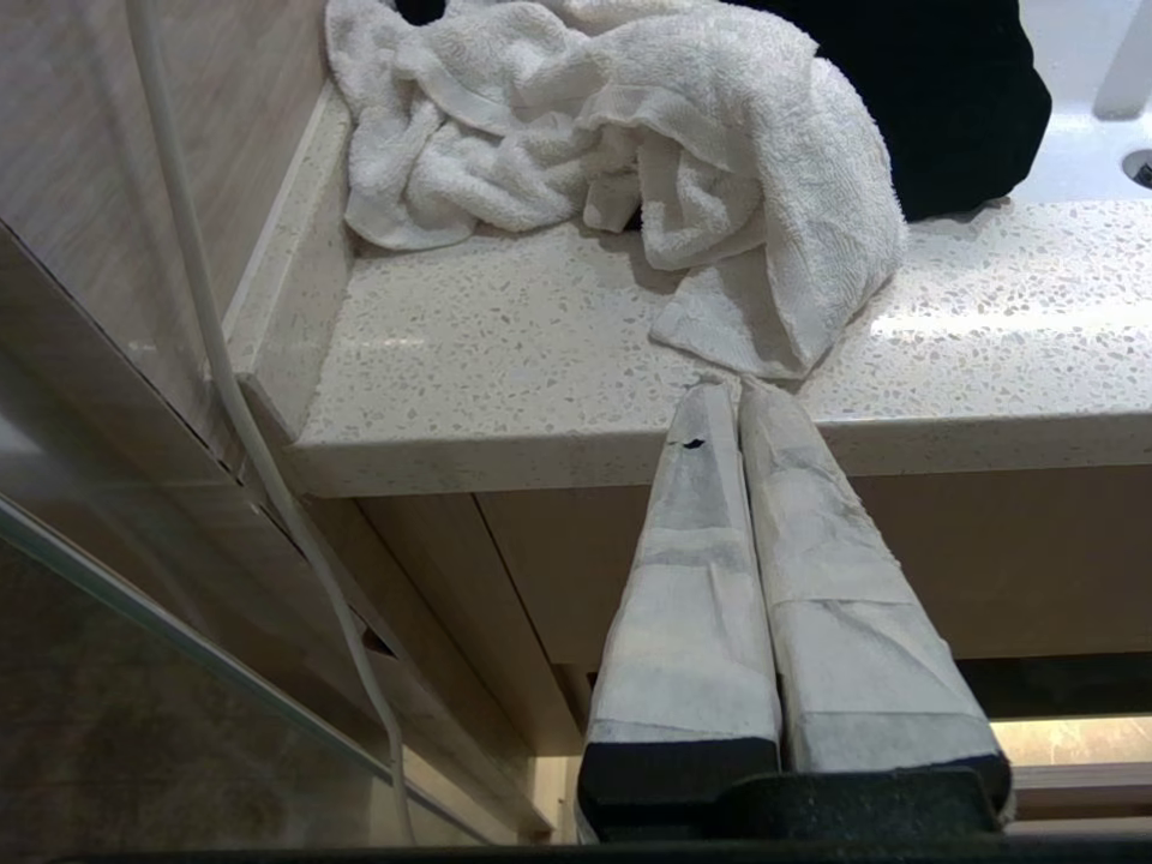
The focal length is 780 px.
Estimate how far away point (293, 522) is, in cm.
32.1
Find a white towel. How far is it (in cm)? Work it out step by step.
Position in the image: (550, 112)
Opposite edges: (328, 43), (901, 244)
Apparent size = sqrt((901 - 328)**2 + (244 - 43)**2) = 607 px
Physical size ~ 29.0 cm
Depth = focal length * physical size / apparent size = 780 * 29.0 / 607 = 37.3 cm
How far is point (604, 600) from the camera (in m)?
0.516
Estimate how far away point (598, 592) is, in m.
0.503
